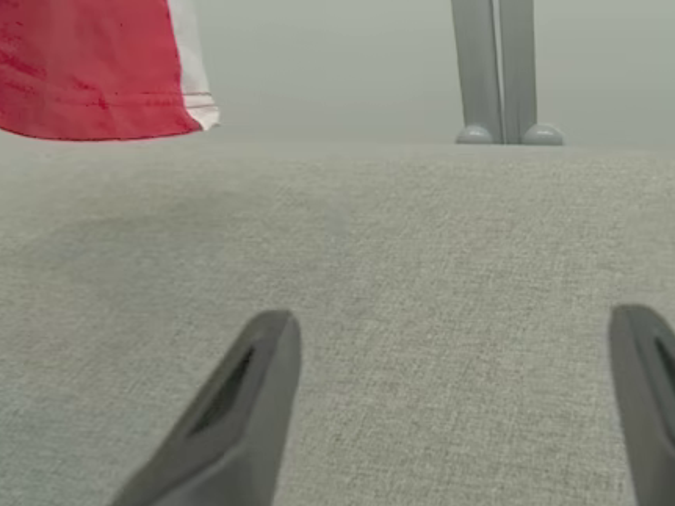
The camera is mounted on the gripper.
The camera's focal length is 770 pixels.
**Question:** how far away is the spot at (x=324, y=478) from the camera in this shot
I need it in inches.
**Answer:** Depth: 9.0 in.

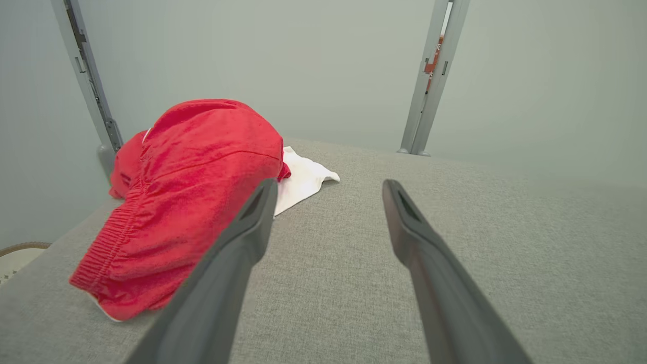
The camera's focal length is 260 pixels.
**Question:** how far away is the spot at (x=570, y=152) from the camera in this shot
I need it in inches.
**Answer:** Depth: 28.4 in.

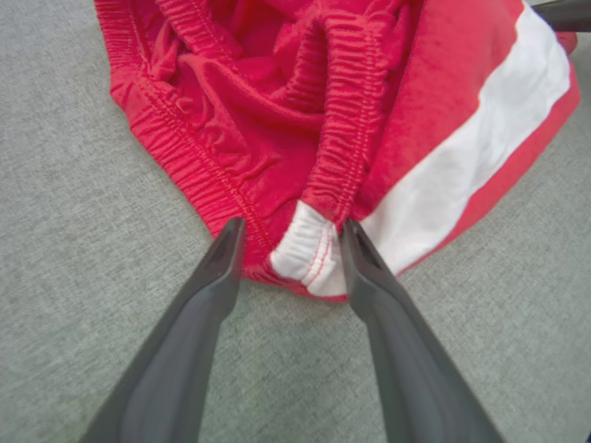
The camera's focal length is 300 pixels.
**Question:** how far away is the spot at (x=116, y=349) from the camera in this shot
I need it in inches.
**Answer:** Depth: 3.5 in.

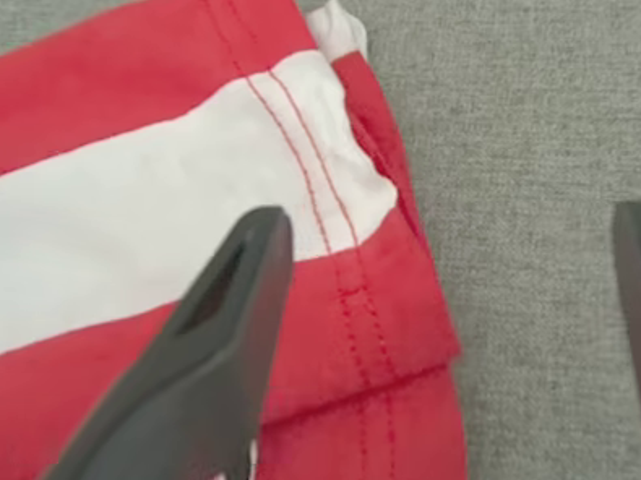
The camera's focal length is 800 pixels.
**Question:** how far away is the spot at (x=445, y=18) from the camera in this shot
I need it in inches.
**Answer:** Depth: 7.6 in.

